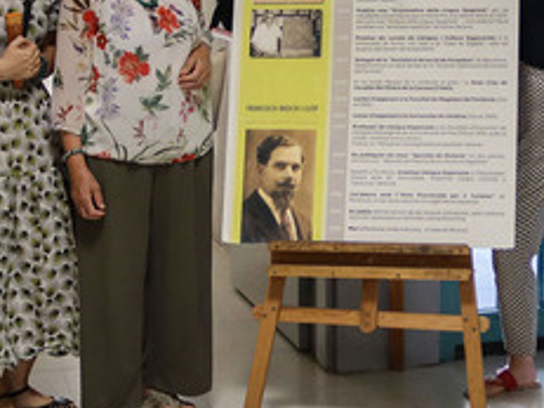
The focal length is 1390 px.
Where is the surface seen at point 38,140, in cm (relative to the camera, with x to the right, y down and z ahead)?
(-56, -16, 344)

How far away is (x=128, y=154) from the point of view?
344cm

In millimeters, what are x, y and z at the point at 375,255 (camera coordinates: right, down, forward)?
(263, 132, 3517)

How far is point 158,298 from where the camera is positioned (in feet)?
12.1

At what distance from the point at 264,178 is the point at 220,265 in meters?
2.28

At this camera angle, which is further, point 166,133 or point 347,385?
point 347,385

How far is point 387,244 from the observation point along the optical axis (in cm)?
344

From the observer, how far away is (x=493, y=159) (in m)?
3.41

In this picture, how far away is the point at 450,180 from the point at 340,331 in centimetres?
88

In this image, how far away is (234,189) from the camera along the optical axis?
353cm

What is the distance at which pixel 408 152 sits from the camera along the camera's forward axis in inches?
136

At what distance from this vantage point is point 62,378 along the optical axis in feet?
14.0

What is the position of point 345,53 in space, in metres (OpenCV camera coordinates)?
(0.18, -0.38, 3.48)

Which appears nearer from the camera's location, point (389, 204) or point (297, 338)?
point (389, 204)

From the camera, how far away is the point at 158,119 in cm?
343

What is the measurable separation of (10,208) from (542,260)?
1780mm

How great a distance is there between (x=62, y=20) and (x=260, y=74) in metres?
0.50

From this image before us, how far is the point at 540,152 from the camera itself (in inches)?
143

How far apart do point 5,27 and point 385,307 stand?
1.47 m

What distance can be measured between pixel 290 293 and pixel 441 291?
551mm
